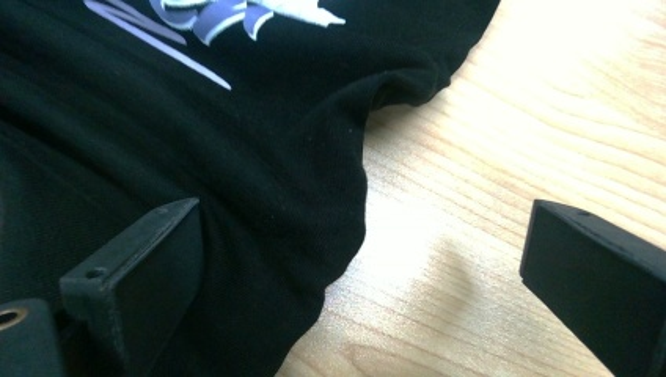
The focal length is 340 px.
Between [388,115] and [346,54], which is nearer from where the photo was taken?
[346,54]

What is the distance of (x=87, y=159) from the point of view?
93 millimetres

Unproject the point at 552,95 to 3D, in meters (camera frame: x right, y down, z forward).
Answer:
(0.089, -0.038, 0.137)

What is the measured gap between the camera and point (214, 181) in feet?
0.31

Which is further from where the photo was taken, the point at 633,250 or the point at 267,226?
the point at 267,226

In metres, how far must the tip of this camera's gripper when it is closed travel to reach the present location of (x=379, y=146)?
0.02

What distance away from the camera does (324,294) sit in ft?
0.30

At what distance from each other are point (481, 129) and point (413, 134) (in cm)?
2.7

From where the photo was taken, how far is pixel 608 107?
0.14 m

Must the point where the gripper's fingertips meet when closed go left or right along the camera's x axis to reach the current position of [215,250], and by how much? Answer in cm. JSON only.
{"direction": "left", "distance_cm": 4.0}

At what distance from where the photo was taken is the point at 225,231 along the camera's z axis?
9.2 cm

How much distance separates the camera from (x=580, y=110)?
13.7 centimetres

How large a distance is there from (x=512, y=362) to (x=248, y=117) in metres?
0.11

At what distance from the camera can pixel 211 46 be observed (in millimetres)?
106

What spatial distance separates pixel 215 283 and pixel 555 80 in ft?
0.49

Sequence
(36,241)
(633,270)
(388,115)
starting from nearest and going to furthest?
1. (633,270)
2. (36,241)
3. (388,115)

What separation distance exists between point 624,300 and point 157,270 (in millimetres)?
89

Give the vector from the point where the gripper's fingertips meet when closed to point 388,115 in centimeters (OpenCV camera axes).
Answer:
(1.1, -3.3, 1.0)

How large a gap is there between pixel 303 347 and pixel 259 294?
0.02 metres

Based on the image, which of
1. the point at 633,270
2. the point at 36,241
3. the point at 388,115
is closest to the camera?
the point at 633,270

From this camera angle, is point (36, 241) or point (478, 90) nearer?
point (36, 241)

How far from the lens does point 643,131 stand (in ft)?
0.46

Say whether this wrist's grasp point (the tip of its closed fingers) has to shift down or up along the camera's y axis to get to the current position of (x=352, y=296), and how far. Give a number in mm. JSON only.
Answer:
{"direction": "down", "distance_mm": 27}

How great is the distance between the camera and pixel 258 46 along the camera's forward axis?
0.10m

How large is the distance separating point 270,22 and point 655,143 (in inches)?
6.19

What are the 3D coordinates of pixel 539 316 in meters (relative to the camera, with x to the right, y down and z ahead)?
(0.068, 0.042, 0.111)

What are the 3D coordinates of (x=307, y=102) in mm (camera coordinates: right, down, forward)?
(-8, -26, 103)
